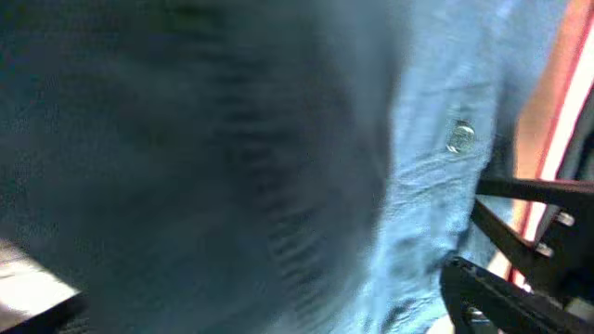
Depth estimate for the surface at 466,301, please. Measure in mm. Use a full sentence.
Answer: Seen from the camera, the surface at 466,301 lies at a depth of 82 mm.
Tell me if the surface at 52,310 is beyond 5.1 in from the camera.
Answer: no
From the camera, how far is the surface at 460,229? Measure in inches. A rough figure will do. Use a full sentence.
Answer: The surface at 460,229 appears at a camera distance of 8 in.
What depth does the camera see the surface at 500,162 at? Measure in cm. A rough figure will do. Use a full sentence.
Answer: The z-distance from the camera to the surface at 500,162 is 24 cm.
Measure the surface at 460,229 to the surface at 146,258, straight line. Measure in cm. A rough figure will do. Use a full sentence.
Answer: The real-world distance between the surface at 460,229 and the surface at 146,258 is approximately 20 cm.
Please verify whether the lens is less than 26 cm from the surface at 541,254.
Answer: yes
